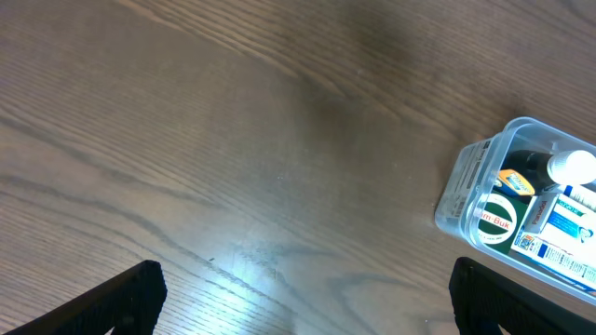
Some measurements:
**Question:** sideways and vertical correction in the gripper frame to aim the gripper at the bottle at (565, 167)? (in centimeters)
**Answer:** It's 23.1 centimeters right and 4.2 centimeters down in the gripper's frame.

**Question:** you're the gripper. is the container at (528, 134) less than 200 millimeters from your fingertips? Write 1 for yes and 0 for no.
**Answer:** 0

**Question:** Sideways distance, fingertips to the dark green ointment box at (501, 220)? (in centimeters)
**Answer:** Best guess: 22.4 centimeters right.

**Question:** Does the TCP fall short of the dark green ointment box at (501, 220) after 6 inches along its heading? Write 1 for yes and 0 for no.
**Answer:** 1

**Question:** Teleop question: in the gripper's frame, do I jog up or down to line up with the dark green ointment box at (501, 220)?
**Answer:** It's down.

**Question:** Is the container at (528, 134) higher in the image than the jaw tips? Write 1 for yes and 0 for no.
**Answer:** 1.

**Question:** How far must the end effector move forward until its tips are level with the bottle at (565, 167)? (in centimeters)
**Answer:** The bottle at (565, 167) is 16.3 centimeters ahead.

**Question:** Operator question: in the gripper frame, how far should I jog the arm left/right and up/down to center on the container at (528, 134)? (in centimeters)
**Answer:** It's 22.1 centimeters right and 2.6 centimeters down.

